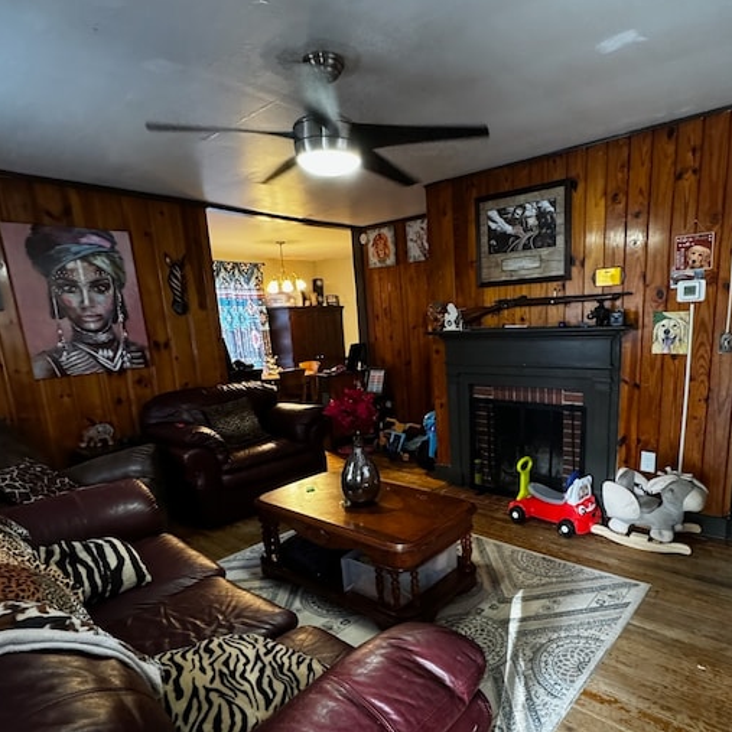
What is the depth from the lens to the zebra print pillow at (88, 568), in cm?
176.1
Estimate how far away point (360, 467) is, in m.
2.350
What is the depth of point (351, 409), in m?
2.473
